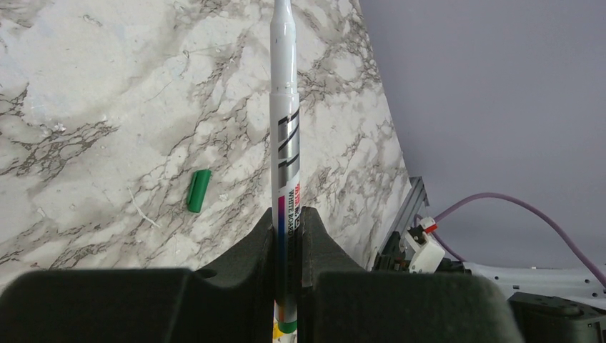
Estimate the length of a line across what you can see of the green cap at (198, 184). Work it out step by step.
Physical span ≈ 4.0 cm
Edge pixels: (191, 211), (203, 170)
Span in pixels = √((203 - 191)² + (211 - 170)²) = 43 px
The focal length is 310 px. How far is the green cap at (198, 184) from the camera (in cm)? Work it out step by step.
Depth = focal length · physical span / span in pixels = 310 · 4.0 / 43 = 28.8 cm
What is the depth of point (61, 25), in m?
0.220
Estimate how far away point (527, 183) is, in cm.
67.4
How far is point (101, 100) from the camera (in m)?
0.236
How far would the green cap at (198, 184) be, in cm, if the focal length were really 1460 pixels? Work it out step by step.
Depth = focal length · physical span / span in pixels = 1460 · 4.0 / 43 = 135.8 cm
